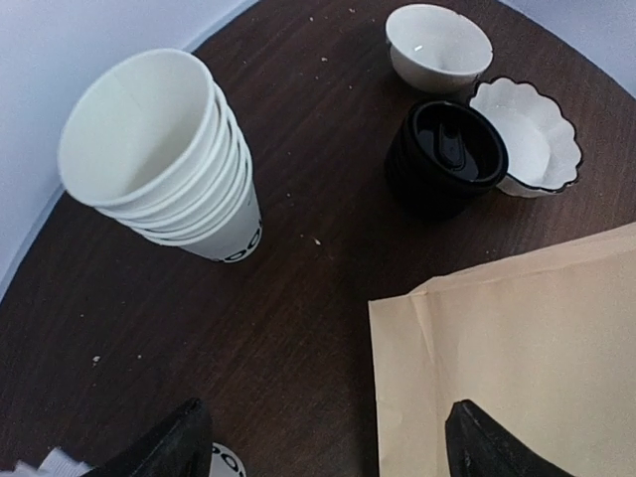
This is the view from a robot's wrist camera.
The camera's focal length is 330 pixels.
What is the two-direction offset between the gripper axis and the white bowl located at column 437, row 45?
The gripper should go 12.6cm right and 16.9cm up.
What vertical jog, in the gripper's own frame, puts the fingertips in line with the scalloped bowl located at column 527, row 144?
Go 6.3cm up.
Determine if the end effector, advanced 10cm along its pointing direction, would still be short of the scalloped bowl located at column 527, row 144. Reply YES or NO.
YES
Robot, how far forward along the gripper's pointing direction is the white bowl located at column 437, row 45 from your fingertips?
Estimated 33.5cm.
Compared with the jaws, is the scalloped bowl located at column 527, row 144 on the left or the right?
Easy: right.
